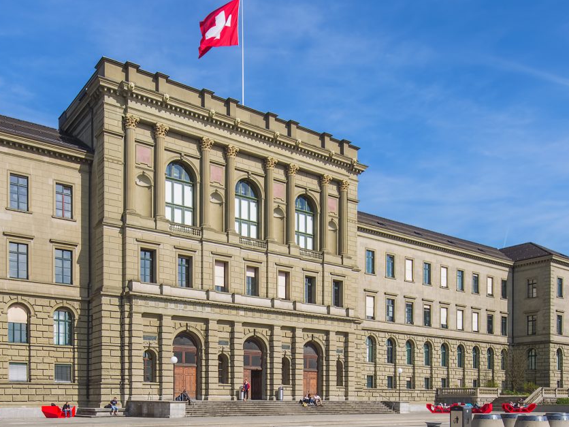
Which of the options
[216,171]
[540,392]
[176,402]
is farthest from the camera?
[540,392]

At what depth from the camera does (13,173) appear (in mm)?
45870

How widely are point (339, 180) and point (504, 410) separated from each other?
2132 cm

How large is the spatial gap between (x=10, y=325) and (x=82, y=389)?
19.5ft

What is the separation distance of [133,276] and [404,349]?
32961mm

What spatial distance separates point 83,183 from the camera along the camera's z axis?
49089 millimetres

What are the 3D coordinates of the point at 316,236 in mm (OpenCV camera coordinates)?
(2487, 1782, 59709)

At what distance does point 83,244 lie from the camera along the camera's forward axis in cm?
4832

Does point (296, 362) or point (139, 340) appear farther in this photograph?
point (296, 362)

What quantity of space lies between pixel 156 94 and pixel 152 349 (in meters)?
16.3

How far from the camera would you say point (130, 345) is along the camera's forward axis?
153ft

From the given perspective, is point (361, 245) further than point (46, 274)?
Yes

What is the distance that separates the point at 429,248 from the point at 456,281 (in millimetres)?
5321

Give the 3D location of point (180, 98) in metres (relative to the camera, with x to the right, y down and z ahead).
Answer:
(-7.04, -7.75, 51.74)

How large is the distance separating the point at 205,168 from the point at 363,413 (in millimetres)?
20723

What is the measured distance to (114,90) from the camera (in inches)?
1901

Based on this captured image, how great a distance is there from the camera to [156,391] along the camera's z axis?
4755 centimetres

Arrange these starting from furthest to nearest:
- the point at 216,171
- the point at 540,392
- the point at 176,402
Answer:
the point at 540,392 > the point at 216,171 > the point at 176,402

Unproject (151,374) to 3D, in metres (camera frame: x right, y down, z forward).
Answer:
(-8.30, 10.06, 48.03)

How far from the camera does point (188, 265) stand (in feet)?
169

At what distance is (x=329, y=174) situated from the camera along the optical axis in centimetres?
6048

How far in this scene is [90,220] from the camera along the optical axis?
49037 mm

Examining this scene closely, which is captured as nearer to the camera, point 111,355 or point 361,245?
point 111,355
